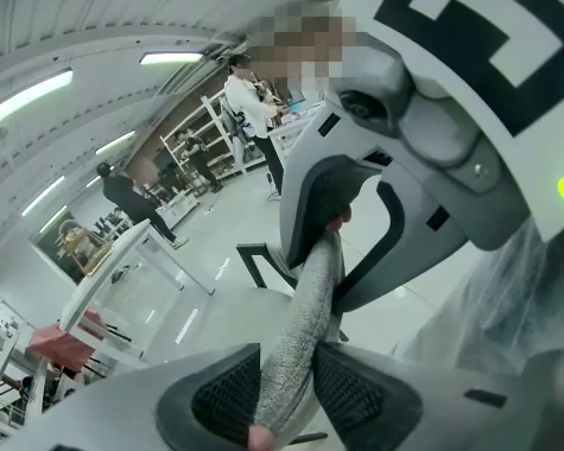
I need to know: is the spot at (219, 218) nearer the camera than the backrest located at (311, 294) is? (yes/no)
No
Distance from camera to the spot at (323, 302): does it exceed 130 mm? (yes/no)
No
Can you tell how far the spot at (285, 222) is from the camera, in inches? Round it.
6
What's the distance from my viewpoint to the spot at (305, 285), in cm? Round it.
11
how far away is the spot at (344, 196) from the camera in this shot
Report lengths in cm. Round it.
14
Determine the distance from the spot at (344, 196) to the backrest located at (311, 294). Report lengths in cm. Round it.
8
